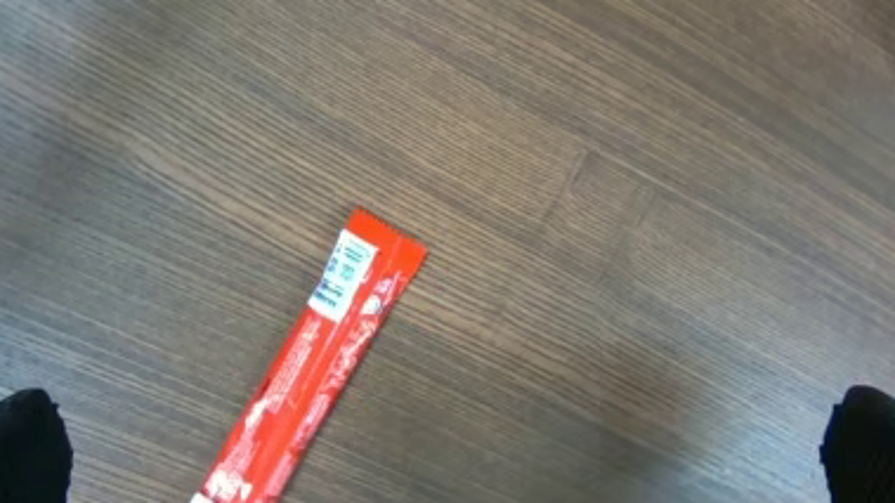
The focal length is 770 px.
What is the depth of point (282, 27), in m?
0.307
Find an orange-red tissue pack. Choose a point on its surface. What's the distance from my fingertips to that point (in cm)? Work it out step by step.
Where the fingertips would meet: at (442, 431), depth ≈ 9.5 cm
Orange-red tissue pack: at (379, 256), depth ≈ 31.4 cm
Forward = object depth - fingertip depth = 31.4 - 9.5 = 21.9 cm
Right of the fingertips ≈ -2.8 cm
Down from the fingertips ≈ 0.5 cm
Distance = sqrt(forward^2 + right^2 + down^2) = sqrt(21.9^2 + (-2.8)^2 + 0.5^2) = 22.1 cm
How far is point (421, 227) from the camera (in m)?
0.319
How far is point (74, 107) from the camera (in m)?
0.290
